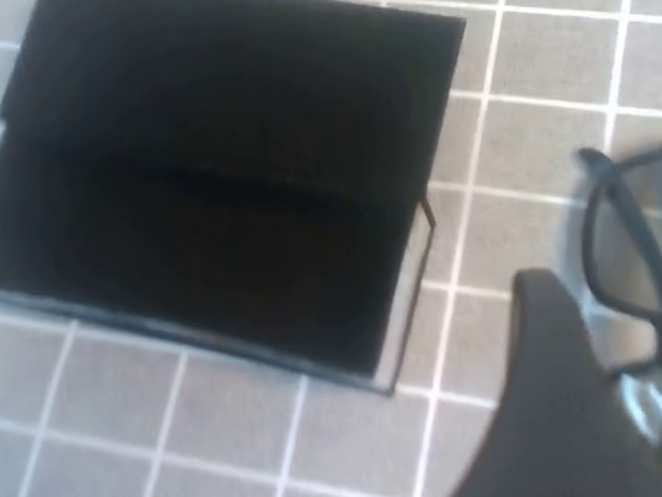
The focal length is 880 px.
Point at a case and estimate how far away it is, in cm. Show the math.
Position in the image: (214, 157)
Edges: (1, 105), (430, 208)
Size in pixels = √((430 - 1)² + (208 - 105)²) = 441 px
Actual size ≈ 16.8 cm
Distance = focal length · actual size / size in pixels = 880 · 16.8 / 441 = 33.5 cm
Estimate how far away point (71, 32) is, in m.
0.341
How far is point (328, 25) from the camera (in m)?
0.324
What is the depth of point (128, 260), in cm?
31.2
